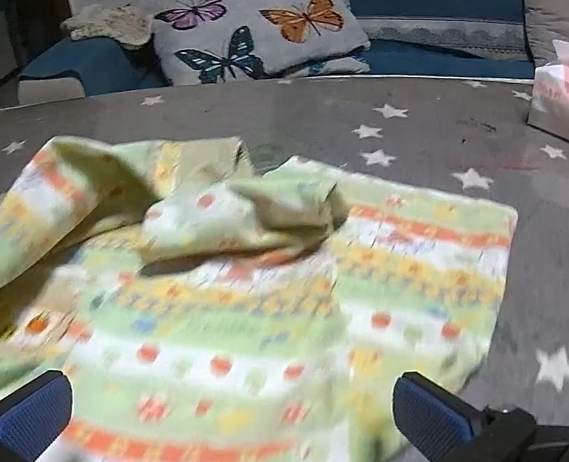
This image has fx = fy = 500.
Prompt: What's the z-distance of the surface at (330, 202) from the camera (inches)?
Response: 10.1in

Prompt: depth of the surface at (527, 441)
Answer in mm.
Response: 79mm

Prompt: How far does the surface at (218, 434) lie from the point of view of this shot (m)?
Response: 0.181m

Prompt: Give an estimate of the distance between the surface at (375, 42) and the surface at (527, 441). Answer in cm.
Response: 172.9cm

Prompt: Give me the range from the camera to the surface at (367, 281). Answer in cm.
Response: 24.9cm

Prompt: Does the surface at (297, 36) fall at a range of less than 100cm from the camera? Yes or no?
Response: no

